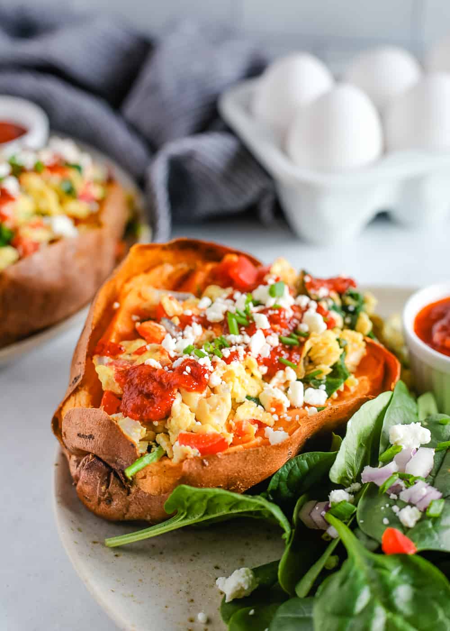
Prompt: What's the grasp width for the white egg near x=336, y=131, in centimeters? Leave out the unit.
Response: 4.4

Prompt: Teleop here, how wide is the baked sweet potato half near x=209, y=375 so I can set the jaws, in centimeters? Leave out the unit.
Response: 8.5

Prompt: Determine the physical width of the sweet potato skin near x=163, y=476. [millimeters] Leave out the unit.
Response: 85

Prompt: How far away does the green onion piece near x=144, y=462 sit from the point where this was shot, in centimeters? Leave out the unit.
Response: 33.4

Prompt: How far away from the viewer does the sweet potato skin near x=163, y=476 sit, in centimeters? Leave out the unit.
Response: 33.6

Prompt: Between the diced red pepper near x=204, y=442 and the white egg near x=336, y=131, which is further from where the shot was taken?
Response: white egg

